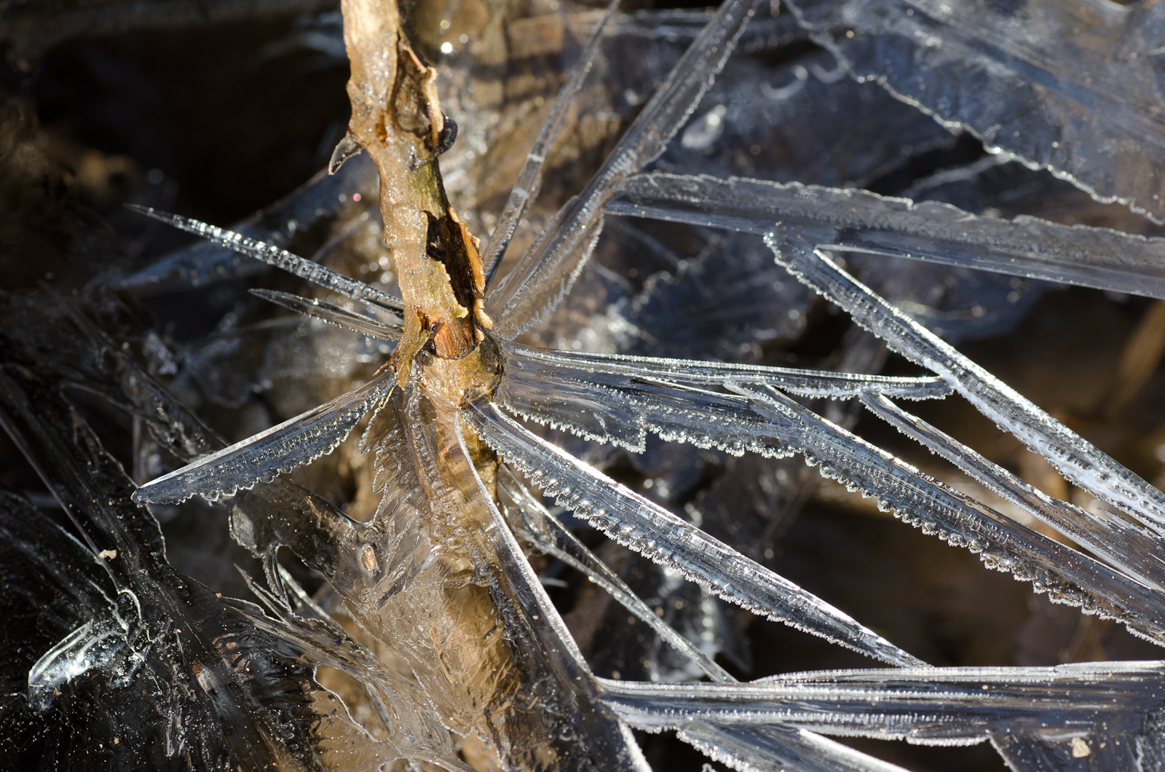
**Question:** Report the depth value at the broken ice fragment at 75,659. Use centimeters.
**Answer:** Roughly 9.1 centimeters.

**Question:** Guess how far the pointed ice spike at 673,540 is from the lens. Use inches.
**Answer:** Roughly 3.4 inches.

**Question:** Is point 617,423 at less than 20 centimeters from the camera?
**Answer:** Yes.

